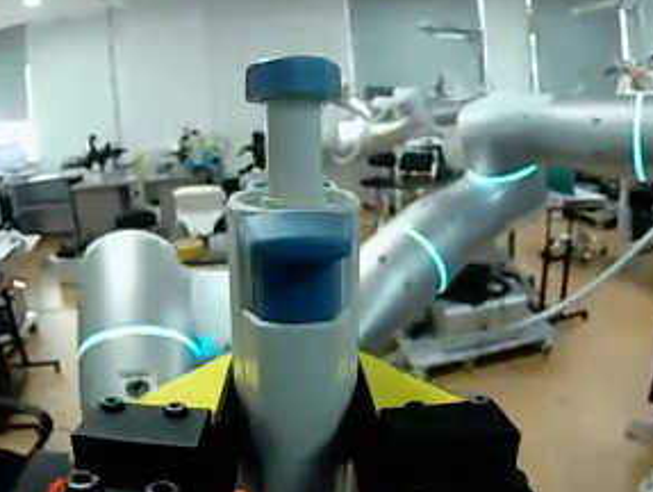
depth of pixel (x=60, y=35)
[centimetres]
437.7 cm
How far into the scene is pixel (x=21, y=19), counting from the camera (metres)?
4.016 m
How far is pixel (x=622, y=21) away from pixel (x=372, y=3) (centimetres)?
381.9 cm
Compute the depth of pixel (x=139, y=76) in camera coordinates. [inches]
183.3 in
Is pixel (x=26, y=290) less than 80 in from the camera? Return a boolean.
False
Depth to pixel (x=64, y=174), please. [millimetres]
3981 mm
